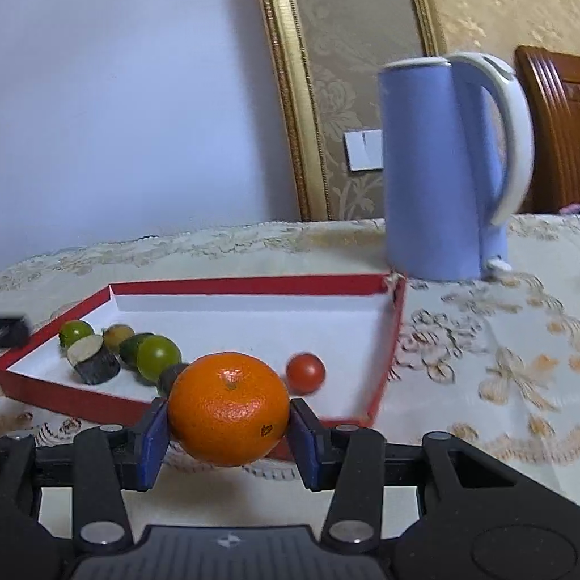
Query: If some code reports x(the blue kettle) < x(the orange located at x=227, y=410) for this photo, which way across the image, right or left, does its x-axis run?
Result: Left.
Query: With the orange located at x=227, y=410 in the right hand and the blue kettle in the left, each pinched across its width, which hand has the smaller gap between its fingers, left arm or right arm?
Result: Right arm.
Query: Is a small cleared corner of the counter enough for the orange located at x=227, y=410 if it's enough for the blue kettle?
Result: Yes.
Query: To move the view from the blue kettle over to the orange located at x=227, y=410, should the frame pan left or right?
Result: Left.
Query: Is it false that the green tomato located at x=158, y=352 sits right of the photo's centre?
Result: Yes.
